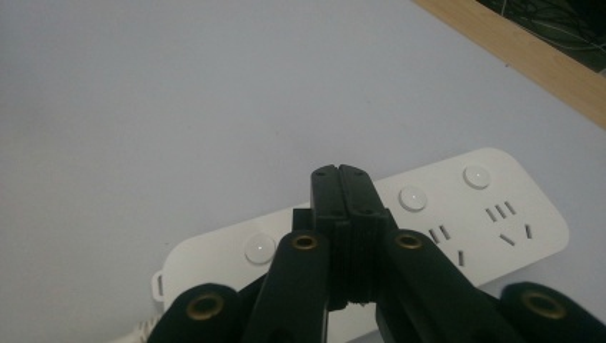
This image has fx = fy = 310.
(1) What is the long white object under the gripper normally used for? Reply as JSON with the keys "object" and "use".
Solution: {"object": "power strip", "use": "supplying electricity to several plugged-in devices from one wall outlet"}
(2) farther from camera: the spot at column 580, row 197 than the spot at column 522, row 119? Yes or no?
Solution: no
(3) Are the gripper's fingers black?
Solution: Yes, they are black.
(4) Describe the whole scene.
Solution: A black gripper with its fingers together is positioned over a white object lying on a plain pale grey surface. A strip of light wood runs across the top right corner, with some thin cables in a dark area beyond it.
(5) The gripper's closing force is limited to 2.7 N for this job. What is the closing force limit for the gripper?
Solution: 2.7 N
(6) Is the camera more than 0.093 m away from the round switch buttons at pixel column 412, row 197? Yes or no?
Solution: yes
